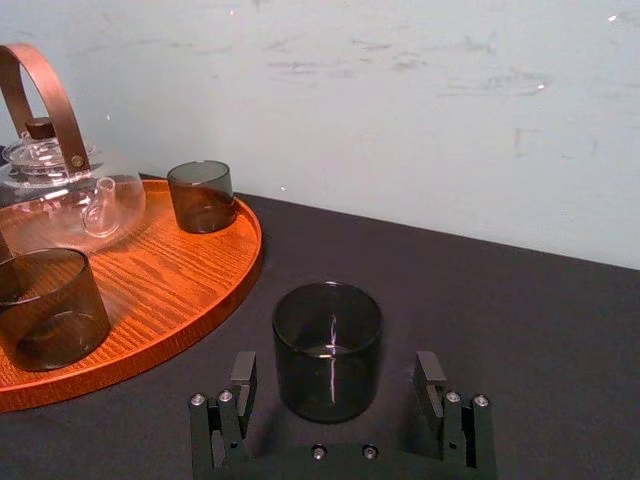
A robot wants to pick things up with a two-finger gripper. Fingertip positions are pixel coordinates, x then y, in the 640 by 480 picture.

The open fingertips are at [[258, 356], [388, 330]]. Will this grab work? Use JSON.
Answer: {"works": true}

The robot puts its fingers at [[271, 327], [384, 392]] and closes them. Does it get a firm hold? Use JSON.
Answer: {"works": true}

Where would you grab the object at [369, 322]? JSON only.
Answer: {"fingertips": [[259, 349], [398, 350]]}

